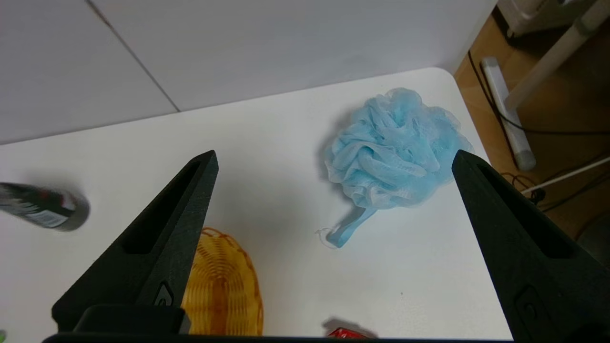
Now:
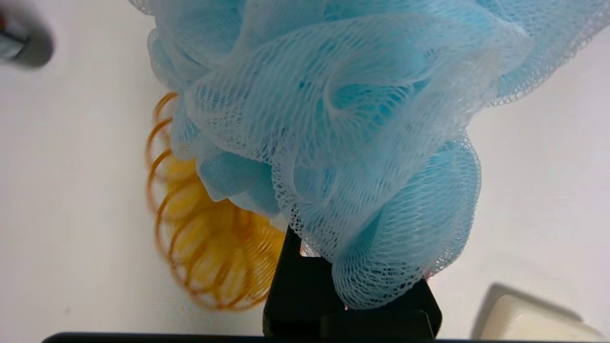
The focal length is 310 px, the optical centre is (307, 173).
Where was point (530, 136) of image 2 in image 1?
[446, 258]
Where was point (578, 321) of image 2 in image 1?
out of view
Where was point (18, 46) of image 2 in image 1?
[65, 217]
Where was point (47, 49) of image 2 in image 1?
[84, 215]
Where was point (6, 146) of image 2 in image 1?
[32, 294]
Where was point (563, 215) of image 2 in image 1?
[491, 325]
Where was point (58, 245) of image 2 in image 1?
out of view
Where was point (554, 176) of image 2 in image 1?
[474, 290]
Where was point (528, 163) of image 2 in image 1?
[450, 280]
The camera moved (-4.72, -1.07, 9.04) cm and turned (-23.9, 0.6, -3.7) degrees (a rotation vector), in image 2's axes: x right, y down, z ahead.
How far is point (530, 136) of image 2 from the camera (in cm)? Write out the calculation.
In image 1: (446, 258)
Lens distortion: small
Without the rotation = (446, 258) rotated by (23.9, -0.6, 3.7) degrees = (437, 135)
Parallax in x = 437 − 530 = -93 px
Pixels from centre = 437 − 307 = 130 px
Depth = (focal length × move right − pixels from centre × move ahead) / parallax = (310 × (-4.72) − 130 × 9.04) / (-93) = (-1463.2 − 1175.2) / (-93) = -2638.4 / (-93) = 28.4 cm
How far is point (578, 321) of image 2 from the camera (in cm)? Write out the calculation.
In image 1: out of view, so can't triangulate
Depth ≈ 27.9 cm
